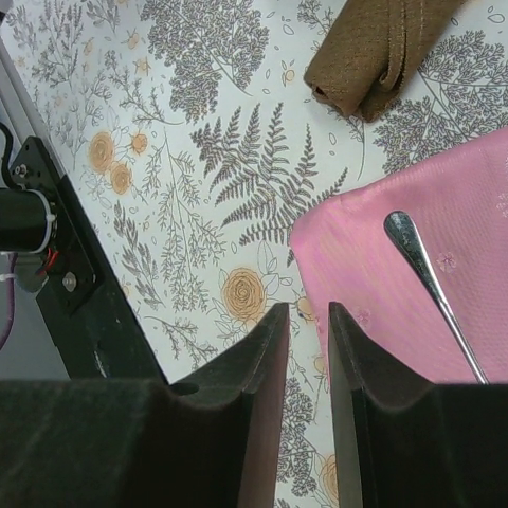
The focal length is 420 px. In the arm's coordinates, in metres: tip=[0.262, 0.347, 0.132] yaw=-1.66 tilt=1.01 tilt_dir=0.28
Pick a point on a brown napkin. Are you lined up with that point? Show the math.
Brown napkin: at (378, 41)
Going straight down, the gripper lands at: (402, 297)
Error right in the image ≈ -0.006 m
Error up in the image ≈ 0.144 m
Image right, in the arm's axes = (cos(yaw), sin(yaw)) = (cos(-1.66), sin(-1.66)) = (-0.089, -0.996)
Image up, in the arm's axes = (-sin(yaw), cos(yaw)) = (0.996, -0.089)
Move = error right × image right + error up × image up = -0.006 × (-0.089, -0.996) + 0.144 × (0.996, -0.089) = (0.144, -0.007) m
Target = tip + move = (0.262, 0.347) + (0.144, -0.007) = (0.406, 0.340) m
Length of the move = √(0.144² + (-0.007)²) = 0.144 m
Lined up (within 0.02 m)? 0.144 ≥ 0.02, so no
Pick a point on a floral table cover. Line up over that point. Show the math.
Floral table cover: at (192, 138)
Going straight down, the gripper lands at: (402, 297)
Error right in the image ≈ -0.173 m
Error up in the image ≈ 0.123 m
Image right, in the arm's axes = (cos(yaw), sin(yaw)) = (cos(-1.66), sin(-1.66)) = (-0.089, -0.996)
Image up, in the arm's axes = (-sin(yaw), cos(yaw)) = (0.996, -0.089)
Move = error right × image right + error up × image up = -0.173 × (-0.089, -0.996) + 0.123 × (0.996, -0.089) = (0.138, 0.161) m
Target = tip + move = (0.262, 0.347) + (0.138, 0.161) = (0.400, 0.508) m
Length of the move = √(0.138² + 0.161²) = 0.212 m
Lined up before moving (within 0.02 m)? 0.212 ≥ 0.02, so no
